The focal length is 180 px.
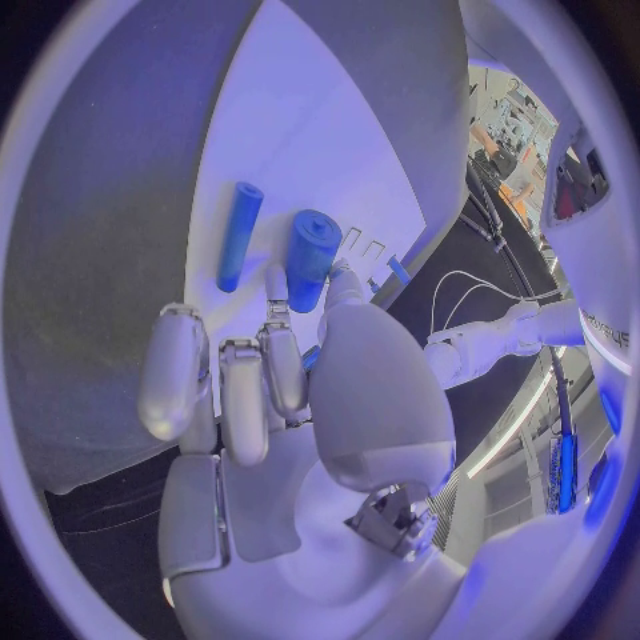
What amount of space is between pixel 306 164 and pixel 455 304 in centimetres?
78.1

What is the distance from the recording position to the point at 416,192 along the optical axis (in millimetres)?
193

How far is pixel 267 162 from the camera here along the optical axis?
75 mm

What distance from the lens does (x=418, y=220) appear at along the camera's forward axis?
10.27 inches

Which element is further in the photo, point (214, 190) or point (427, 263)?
point (427, 263)

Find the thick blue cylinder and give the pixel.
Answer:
[312, 260]

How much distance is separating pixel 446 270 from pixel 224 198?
808 mm

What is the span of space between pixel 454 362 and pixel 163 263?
465mm

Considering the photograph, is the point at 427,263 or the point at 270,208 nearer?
the point at 270,208

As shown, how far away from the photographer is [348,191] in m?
0.12

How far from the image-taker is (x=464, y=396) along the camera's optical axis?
0.75m

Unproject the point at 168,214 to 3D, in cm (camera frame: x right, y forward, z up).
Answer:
(-6.9, 6.3, 4.0)

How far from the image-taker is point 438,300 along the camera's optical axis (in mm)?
645

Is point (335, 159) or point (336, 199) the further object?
point (336, 199)

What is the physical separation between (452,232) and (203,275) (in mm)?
848

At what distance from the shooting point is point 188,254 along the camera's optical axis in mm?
81

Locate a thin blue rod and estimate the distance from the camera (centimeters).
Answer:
(240, 236), 8.1 centimeters

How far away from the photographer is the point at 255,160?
7.1 cm

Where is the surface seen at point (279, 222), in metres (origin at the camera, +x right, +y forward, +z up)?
(-0.022, 0.107, 0.050)
